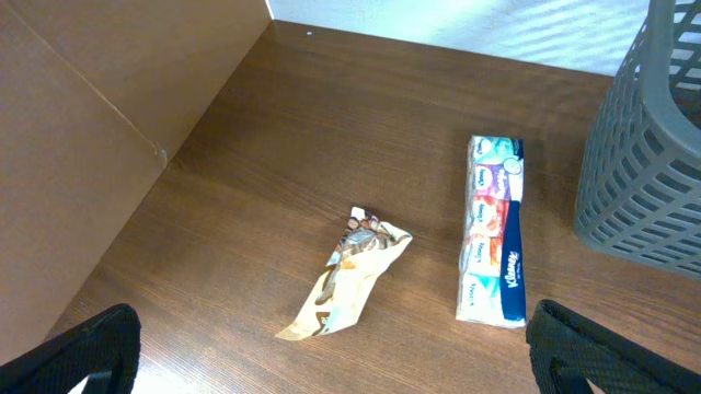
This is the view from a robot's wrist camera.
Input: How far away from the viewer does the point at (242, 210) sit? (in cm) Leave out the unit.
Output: 59.8
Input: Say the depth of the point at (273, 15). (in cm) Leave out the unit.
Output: 82.1
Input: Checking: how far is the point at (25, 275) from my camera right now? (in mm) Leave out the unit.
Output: 488
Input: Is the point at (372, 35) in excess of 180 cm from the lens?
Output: Nope.
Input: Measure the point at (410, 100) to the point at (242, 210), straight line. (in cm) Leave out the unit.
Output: 35.9
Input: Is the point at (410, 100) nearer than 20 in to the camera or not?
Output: Nope.
